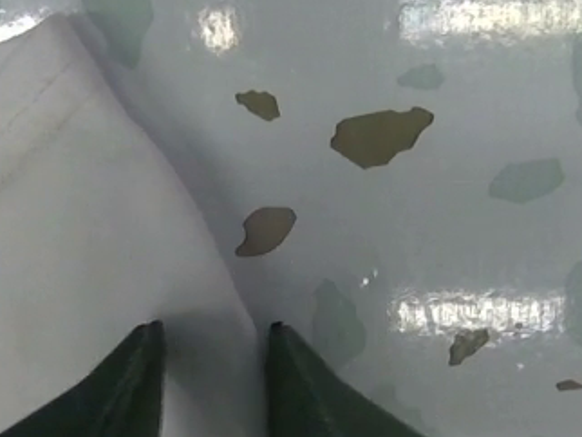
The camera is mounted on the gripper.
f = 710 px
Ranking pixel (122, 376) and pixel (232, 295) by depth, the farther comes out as pixel (232, 295).
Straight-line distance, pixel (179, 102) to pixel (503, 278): 7.4 cm.
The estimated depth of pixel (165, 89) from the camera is 13.8 cm.
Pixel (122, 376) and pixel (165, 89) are 5.9 cm apart.
